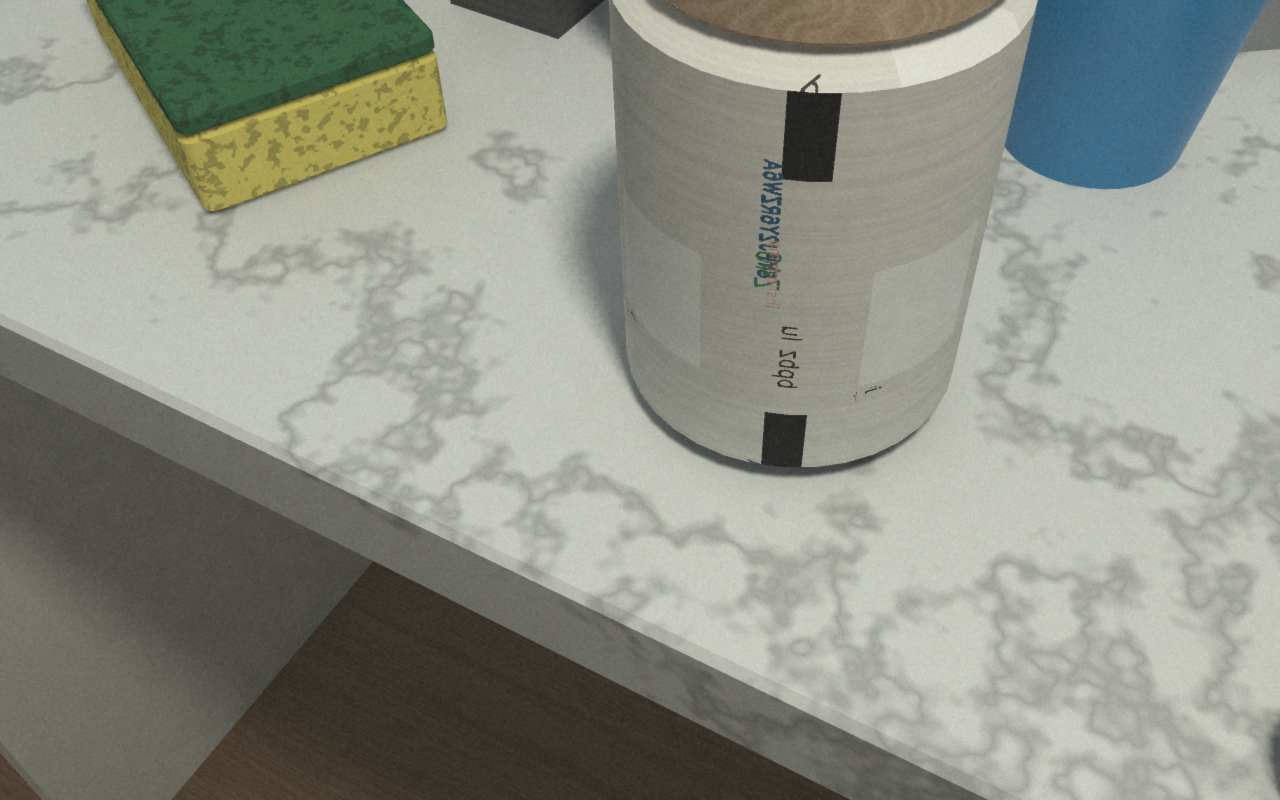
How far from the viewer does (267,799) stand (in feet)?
3.023

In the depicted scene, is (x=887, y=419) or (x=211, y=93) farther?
(x=211, y=93)

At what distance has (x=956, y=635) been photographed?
0.247 metres

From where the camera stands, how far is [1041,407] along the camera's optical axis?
28.7cm

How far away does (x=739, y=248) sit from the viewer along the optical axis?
0.227 meters

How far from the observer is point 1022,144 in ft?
1.122

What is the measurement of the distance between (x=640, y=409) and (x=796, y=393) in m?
0.049

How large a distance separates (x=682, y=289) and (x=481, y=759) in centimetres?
76.3

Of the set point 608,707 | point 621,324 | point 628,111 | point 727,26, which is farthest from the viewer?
point 608,707

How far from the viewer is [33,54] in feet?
1.305

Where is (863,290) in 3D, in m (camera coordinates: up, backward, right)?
(0.020, -0.232, 0.041)

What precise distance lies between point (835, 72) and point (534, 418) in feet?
0.393

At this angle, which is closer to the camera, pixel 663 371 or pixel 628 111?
pixel 628 111

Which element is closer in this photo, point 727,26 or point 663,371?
point 727,26

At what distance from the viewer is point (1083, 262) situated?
0.319 m

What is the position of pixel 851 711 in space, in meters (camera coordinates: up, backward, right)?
(-0.059, -0.237, 0.040)

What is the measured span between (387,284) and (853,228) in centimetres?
14.4

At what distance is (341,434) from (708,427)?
3.36 inches

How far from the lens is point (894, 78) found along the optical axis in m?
0.199

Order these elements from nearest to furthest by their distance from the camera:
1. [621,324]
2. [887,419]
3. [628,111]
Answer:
[628,111]
[887,419]
[621,324]

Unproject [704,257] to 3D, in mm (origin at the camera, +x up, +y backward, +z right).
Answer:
(27, -233, 12)

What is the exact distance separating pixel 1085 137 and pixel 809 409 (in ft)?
0.421

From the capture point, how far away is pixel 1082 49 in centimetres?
30.6
